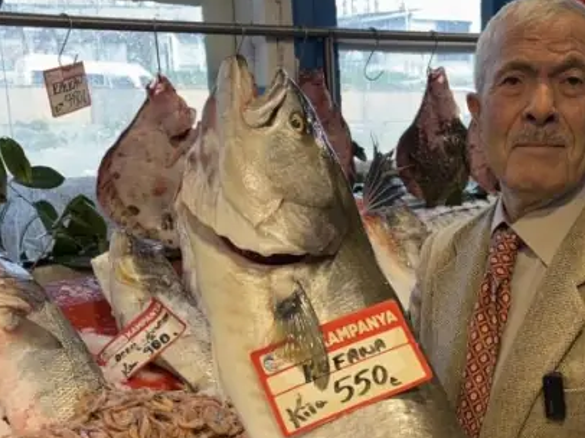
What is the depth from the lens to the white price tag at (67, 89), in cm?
269.7
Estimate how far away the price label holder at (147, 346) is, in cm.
247.3
